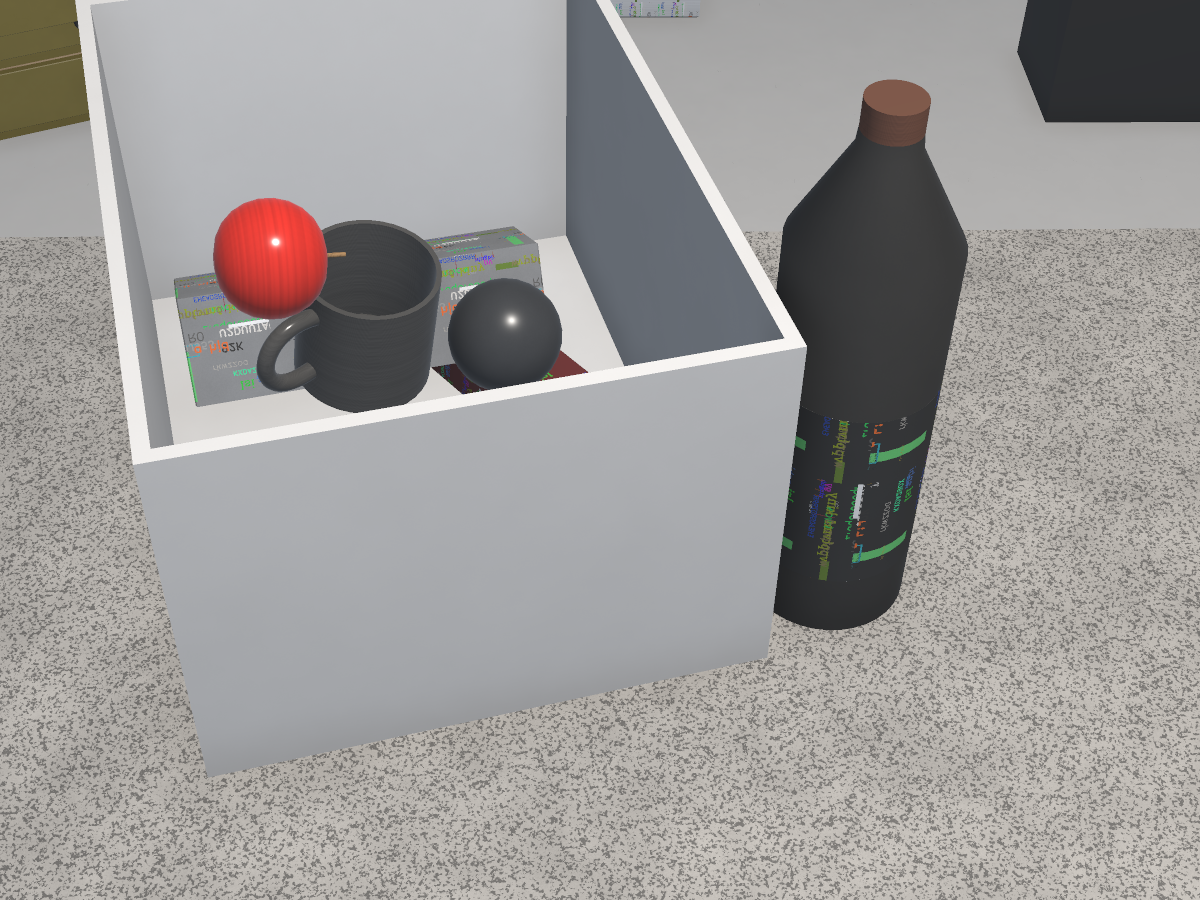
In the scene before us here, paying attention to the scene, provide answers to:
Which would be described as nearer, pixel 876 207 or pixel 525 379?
pixel 876 207

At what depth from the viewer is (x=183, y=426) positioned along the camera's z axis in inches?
41.40

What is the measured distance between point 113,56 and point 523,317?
293mm

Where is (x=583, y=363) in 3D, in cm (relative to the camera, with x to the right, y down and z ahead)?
(-1.1, -5.5, 110.0)

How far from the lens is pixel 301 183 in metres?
1.111

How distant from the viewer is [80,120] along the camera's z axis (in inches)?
96.82

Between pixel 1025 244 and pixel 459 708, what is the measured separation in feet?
1.847

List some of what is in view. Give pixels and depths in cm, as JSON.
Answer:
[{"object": "bottle", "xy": [866, 360], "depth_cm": 81.1}, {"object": "ball", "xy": [504, 334], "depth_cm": 97.2}]

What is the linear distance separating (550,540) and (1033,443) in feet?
1.244

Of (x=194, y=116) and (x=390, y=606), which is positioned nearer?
(x=390, y=606)

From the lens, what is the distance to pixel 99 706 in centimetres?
90.1

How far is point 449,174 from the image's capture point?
44.78 inches

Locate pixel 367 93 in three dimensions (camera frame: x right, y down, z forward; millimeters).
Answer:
(-146, -224, 1079)

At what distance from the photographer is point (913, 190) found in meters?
0.774

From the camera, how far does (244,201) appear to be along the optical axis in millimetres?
1108

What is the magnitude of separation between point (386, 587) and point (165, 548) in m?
0.108

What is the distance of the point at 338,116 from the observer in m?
1.085

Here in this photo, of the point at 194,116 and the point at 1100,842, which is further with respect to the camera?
the point at 194,116
